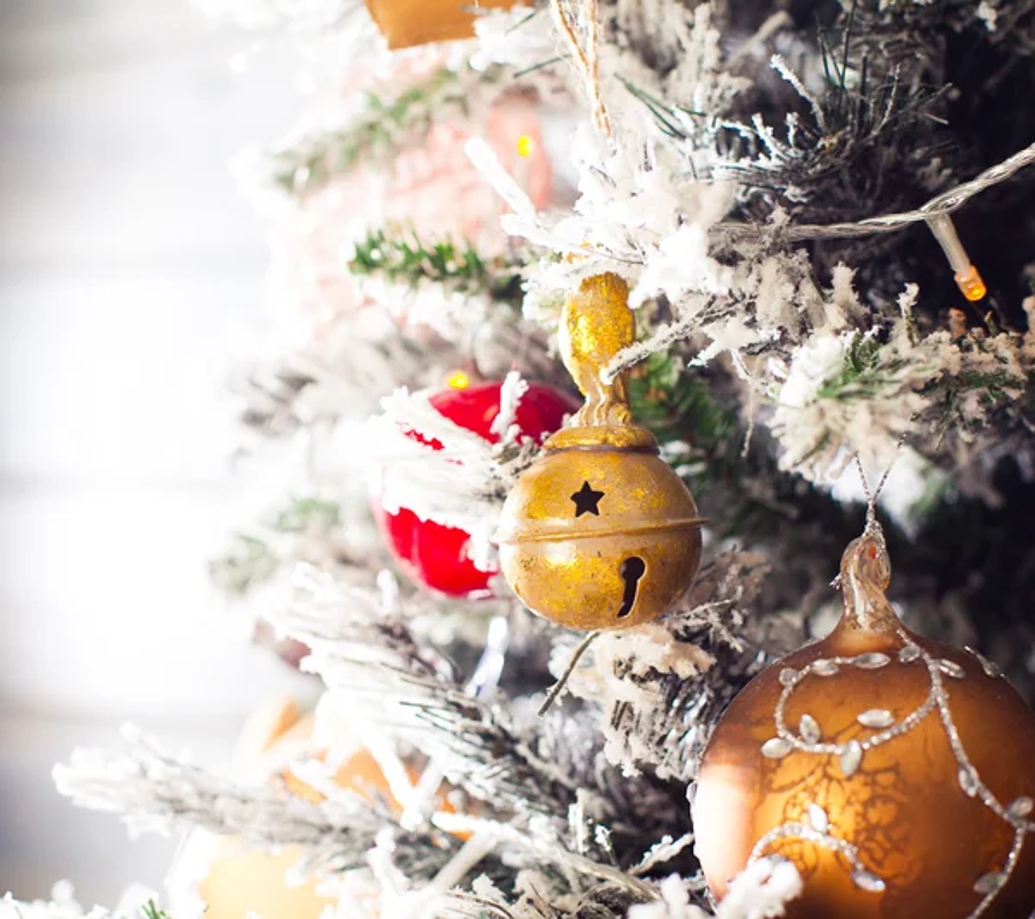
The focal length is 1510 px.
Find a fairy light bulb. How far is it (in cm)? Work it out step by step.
Location: (958, 259)
Edge pixels: (937, 216), (978, 299)
Size in the image = sqrt((978 - 937)^2 + (299 - 216)^2) = 93 px
Actual size: about 2.5 cm
Distance from the camera = focal length * actual size / size in the image = 1510 * 2.5 / 93 = 40.6 cm
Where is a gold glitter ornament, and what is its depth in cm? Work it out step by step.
Location: (601, 492)
Edge pixels: (601, 275), (601, 626)
Size in the image = 626 - 275 = 351 px
Actual size: about 9.2 cm
Distance from the camera = focal length * actual size / size in the image = 1510 * 9.2 / 351 = 39.6 cm
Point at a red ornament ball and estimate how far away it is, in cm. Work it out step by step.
Location: (449, 542)
Edge pixels: (416, 580), (528, 383)
Size in the image = sqrt((528 - 416)^2 + (580 - 383)^2) = 227 px
Actual size: about 7.8 cm
Distance from the camera = focal length * actual size / size in the image = 1510 * 7.8 / 227 = 51.9 cm
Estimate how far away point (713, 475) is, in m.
0.55
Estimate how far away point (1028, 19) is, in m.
0.50
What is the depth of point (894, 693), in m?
0.38
